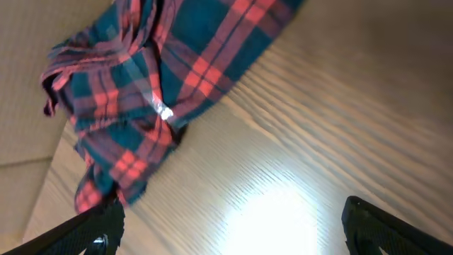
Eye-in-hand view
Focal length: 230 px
How far are you from the cloth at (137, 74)? Measure from the fingertips. Roughly is fine. -> 0.20 m
